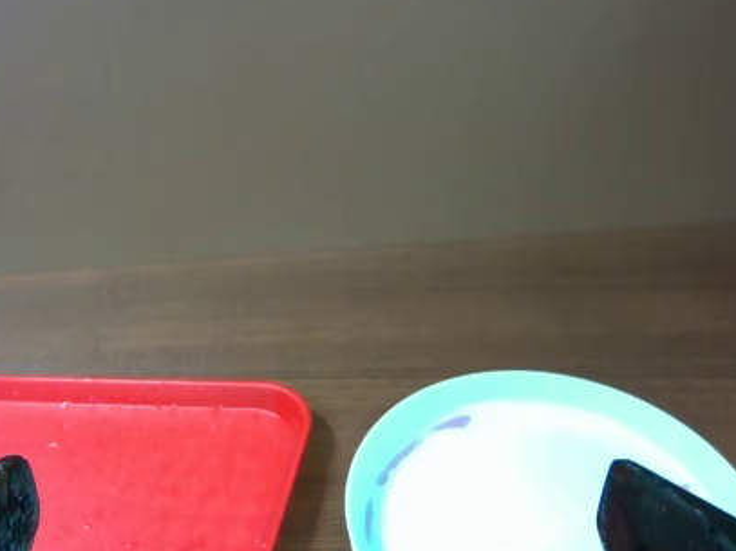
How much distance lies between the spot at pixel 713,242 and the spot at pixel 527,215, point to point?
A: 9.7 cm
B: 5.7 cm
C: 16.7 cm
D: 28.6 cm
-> C: 16.7 cm
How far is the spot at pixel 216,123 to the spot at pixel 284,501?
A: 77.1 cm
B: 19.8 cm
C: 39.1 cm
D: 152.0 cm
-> C: 39.1 cm
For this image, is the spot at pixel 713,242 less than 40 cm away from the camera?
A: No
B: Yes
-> A: No
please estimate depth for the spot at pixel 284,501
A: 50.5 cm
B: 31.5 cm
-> B: 31.5 cm
